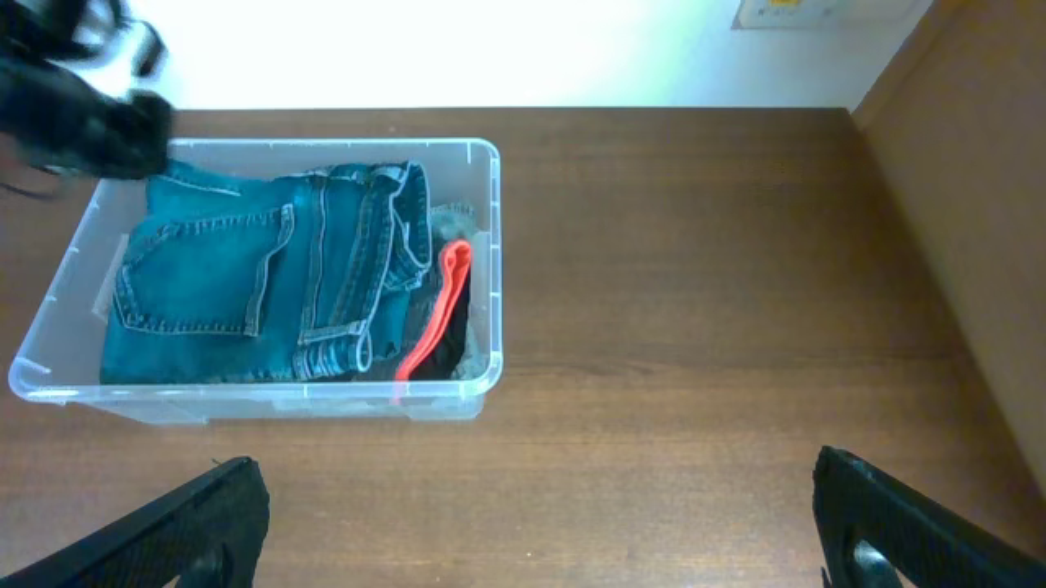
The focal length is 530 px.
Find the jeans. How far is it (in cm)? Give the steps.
Position in the image: (270, 275)
Edge pixels: (118, 272), (427, 272)
Size in the image = 427 - 118 = 309 px
Physical size ≈ 28.8 cm
Distance = focal length · physical size / size in the image = 530 · 28.8 / 309 = 49.4 cm
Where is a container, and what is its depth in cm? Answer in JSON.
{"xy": [53, 376], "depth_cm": 43.7}
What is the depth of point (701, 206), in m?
0.700
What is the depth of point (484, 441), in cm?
53.1
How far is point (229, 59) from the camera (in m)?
0.699
